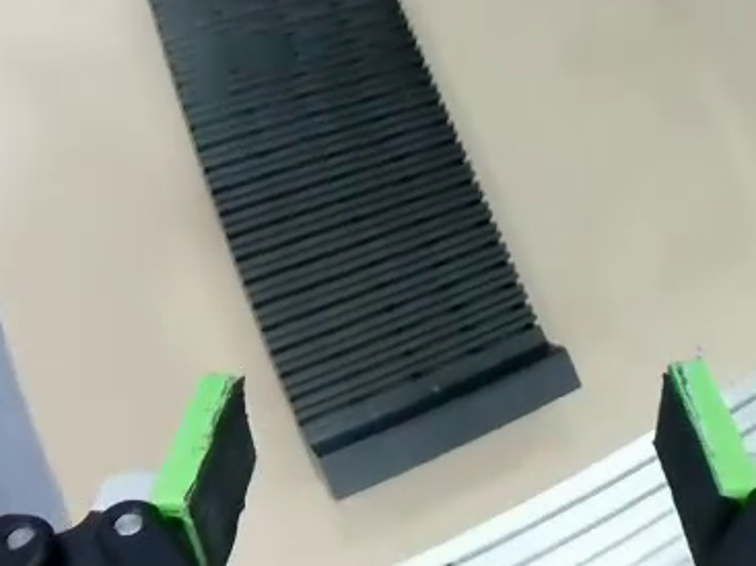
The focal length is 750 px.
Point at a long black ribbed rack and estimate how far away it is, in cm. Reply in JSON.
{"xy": [406, 342], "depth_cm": 47.9}
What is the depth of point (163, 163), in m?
0.478
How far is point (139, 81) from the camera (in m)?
0.489
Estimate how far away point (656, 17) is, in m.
0.657
